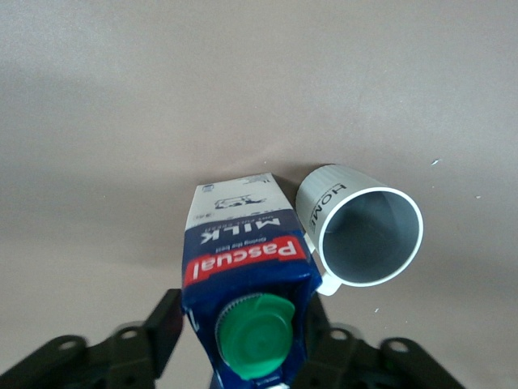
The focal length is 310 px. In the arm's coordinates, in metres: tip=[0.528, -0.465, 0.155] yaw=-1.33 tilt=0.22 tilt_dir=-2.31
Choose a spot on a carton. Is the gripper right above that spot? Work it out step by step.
Carton: at (243, 243)
Where the gripper would land: (241, 316)
Offset right in the picture ~ 0.002 m
Offset up in the picture ~ 0.038 m
Picture right, in the arm's axes = (cos(yaw), sin(yaw)) = (cos(-1.33), sin(-1.33)) = (0.238, -0.971)
Picture up, in the arm's axes = (-sin(yaw), cos(yaw)) = (0.971, 0.238)
Move = offset right * picture right + offset up * picture up = 0.002 * (0.238, -0.971) + 0.038 * (0.971, 0.238) = (0.037, 0.007) m
Target = tip + move = (0.528, -0.465) + (0.037, 0.007) = (0.565, -0.458) m
Length of the move = sqrt(0.037**2 + 0.007**2) = 0.038 m
Lined up (within 0.02 m)? 0.038 >= 0.02, so no
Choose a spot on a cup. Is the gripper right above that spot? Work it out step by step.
Cup: at (364, 235)
Where the gripper would land: (241, 316)
Offset right in the picture ~ 0.120 m
Offset up in the picture ~ -0.009 m (as if seen from straight overhead; perspective puts the point's pixel above the landing spot)
Picture right, in the arm's axes = (cos(yaw), sin(yaw)) = (cos(-1.33), sin(-1.33)) = (0.238, -0.971)
Picture up, in the arm's axes = (-sin(yaw), cos(yaw)) = (0.971, 0.238)
Move = offset right * picture right + offset up * picture up = 0.120 * (0.238, -0.971) + (-0.009) * (0.971, 0.238) = (0.020, -0.119) m
Target = tip + move = (0.528, -0.465) + (0.020, -0.119) = (0.548, -0.584) m
Length of the move = sqrt(0.020**2 + (-0.119)**2) = 0.121 m
Lined up (within 0.02 m)? 0.121 >= 0.02, so no
